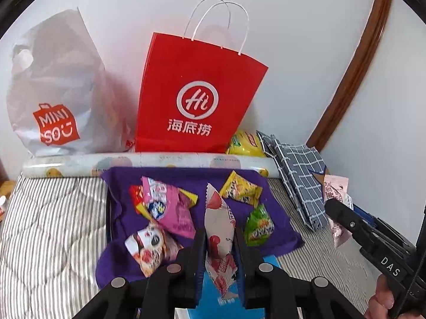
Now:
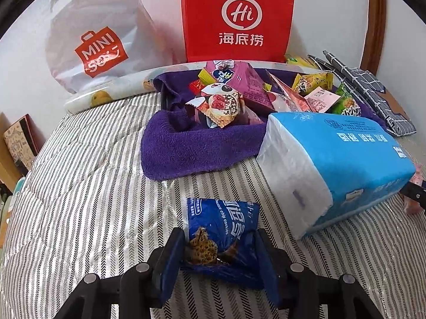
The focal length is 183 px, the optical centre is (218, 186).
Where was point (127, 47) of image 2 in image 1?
[80, 128]
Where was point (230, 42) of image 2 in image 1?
[178, 129]
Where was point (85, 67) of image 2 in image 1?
[41, 135]
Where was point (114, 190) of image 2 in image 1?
[81, 295]
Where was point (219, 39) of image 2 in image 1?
[168, 125]
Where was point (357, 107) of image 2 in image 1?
[271, 226]
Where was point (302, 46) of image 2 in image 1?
[255, 119]
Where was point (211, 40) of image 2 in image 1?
[160, 126]
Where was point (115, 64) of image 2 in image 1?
[68, 141]
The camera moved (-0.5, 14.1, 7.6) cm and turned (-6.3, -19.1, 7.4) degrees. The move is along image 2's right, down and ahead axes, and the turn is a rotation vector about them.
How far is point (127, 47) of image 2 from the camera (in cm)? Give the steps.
Same point in image 1: (80, 128)
Lens distortion: too large to triangulate
Depth by eye ≈ 22.3 cm
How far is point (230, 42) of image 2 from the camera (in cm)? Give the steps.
Same point in image 1: (178, 129)
Lens distortion: too large to triangulate
Depth by eye ≈ 29.0 cm
